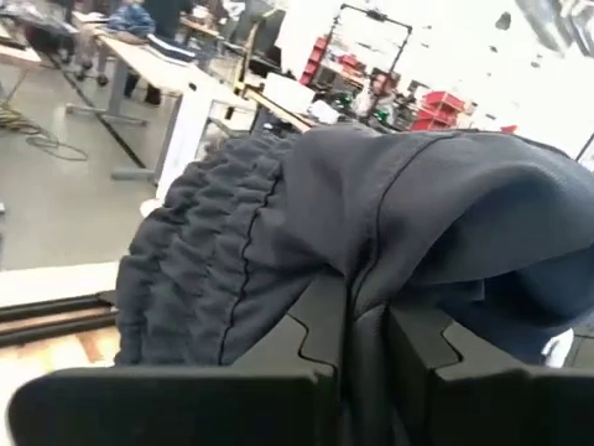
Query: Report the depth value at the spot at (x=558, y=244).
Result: Somewhere near 0.087 meters.
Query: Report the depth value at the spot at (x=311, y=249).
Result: Somewhere near 0.109 meters.
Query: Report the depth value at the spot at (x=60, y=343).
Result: Somewhere near 0.682 meters.
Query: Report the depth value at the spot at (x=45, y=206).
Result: Somewhere near 2.240 meters.
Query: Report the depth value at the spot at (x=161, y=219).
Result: Somewhere near 0.155 meters.
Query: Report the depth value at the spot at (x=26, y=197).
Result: Somewhere near 2.234 meters.
